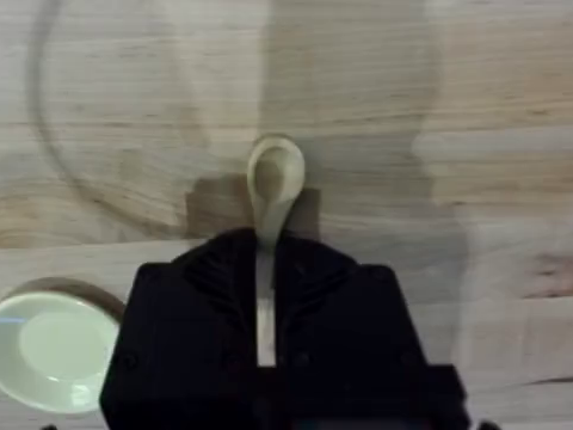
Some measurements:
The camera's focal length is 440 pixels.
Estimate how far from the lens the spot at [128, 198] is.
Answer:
19.4 cm
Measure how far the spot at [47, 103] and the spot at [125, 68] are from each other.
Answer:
3.7 cm
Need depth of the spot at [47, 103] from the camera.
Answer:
17.4 cm
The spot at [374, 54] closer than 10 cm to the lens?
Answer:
no
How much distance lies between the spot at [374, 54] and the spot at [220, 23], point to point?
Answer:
6.2 cm
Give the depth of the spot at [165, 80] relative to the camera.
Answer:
17.4 cm
